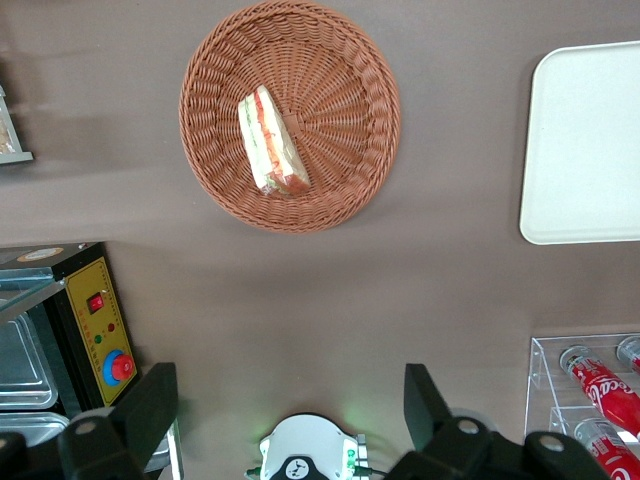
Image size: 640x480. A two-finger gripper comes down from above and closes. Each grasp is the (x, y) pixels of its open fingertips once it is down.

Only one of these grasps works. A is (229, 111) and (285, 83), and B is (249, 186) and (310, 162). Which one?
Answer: B

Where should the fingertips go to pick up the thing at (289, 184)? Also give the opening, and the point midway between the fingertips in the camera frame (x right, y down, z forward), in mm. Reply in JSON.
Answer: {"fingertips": [[238, 165], [298, 138]], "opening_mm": 83, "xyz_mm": [-67, -114, 477]}

